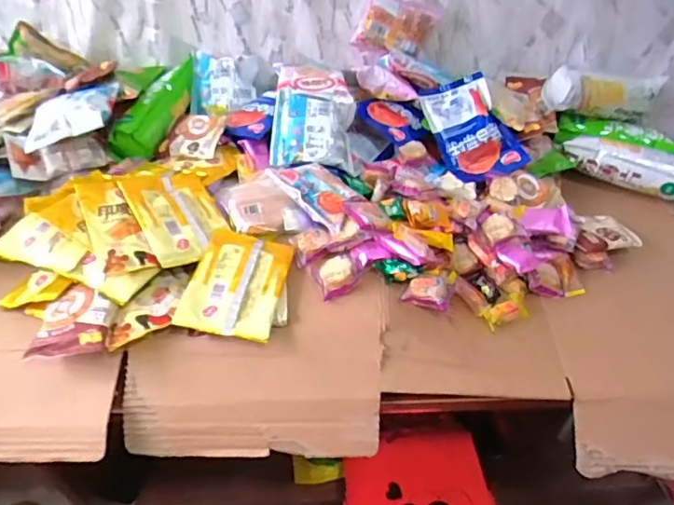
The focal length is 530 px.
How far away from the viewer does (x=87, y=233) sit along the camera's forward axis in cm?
62.4

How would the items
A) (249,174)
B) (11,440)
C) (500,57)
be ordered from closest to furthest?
(11,440), (249,174), (500,57)

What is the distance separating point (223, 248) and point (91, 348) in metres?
0.18

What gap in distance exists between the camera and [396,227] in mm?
638

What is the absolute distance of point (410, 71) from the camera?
823 millimetres

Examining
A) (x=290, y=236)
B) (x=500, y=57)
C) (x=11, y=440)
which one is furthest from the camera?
(x=500, y=57)

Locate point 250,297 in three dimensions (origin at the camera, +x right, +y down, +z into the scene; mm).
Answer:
(-98, 52, 608)

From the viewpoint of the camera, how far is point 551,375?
607 mm

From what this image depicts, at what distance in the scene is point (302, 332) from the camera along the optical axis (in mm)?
598

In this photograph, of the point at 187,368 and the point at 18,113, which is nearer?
the point at 187,368

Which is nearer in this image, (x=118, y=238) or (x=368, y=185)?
(x=118, y=238)

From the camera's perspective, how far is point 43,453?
55.5 cm

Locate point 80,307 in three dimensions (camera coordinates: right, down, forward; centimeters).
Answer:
(-27.6, 6.0, 58.9)

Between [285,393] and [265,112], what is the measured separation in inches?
17.41

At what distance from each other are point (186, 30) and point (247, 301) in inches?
20.50

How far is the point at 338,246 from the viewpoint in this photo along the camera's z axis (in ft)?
2.14

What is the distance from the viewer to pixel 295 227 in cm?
71.3

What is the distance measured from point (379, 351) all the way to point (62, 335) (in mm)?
335

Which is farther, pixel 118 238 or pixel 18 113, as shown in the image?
pixel 18 113

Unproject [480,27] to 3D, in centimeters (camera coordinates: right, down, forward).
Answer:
(23.4, -36.7, 84.4)

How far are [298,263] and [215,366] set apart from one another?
15.8cm

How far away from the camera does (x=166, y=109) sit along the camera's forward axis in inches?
33.55

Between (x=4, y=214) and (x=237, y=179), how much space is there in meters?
0.31
